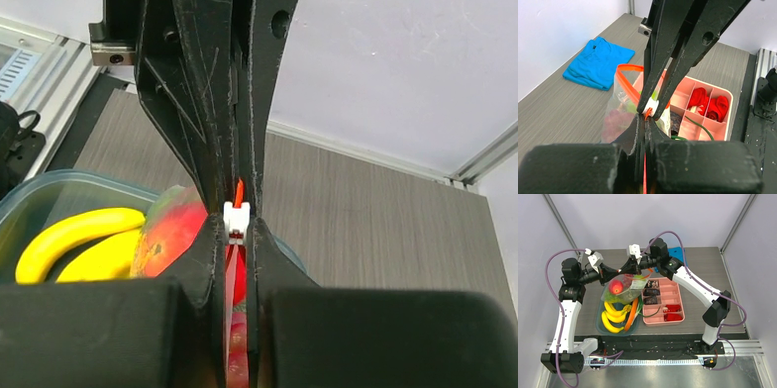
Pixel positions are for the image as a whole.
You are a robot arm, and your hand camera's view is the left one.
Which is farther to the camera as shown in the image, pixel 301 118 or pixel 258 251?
pixel 301 118

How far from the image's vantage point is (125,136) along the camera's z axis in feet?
1.933

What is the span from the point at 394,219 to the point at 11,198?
0.546m

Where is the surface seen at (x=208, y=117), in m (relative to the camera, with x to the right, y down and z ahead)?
(-0.018, -0.027, 0.134)

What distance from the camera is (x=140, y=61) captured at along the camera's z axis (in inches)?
6.19

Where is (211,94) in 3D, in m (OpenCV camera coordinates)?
(-0.016, -0.034, 0.131)

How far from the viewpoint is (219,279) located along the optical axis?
0.312 ft

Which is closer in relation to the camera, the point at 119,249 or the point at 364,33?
the point at 119,249

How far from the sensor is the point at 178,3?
0.378 ft

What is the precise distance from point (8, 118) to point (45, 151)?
0.410ft

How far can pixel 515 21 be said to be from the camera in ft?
1.739

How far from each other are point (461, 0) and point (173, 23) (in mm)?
521

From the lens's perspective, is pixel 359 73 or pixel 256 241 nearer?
pixel 256 241

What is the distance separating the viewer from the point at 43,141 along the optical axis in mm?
536

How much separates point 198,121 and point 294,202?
1.530 ft

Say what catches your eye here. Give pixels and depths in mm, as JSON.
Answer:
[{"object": "white slider", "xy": [236, 219], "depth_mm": 138}]

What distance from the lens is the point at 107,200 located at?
1.551 feet

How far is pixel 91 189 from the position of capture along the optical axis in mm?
466
